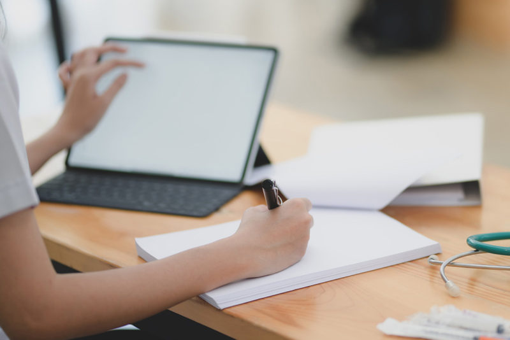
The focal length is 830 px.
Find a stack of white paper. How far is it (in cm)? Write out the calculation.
Location: (321, 256)
Edge pixels: (145, 259), (438, 244)
Size in the image = √((438 − 145)² + (259 − 244)²) = 293 px
Real size ≈ 35.6 cm
Distance from the camera = focal length × real size / size in the image = 830 × 35.6 / 293 = 100.8 cm
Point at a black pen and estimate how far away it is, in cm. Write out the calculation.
Location: (271, 194)
Edge pixels: (266, 179), (275, 207)
Size in the image = √((275 − 266)² + (207 − 179)²) = 29 px
Real size ≈ 3.4 cm
Distance from the camera = focal length × real size / size in the image = 830 × 3.4 / 29 = 97.3 cm
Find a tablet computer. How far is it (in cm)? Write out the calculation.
Location: (175, 123)
Edge pixels: (43, 200), (276, 53)
Size in the image = √((276 − 43)² + (200 − 53)²) = 275 px
Real size ≈ 42.5 cm
Distance from the camera = focal length × real size / size in the image = 830 × 42.5 / 275 = 128.3 cm
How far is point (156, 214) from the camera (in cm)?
113.9
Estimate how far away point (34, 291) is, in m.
0.868
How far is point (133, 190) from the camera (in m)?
1.214
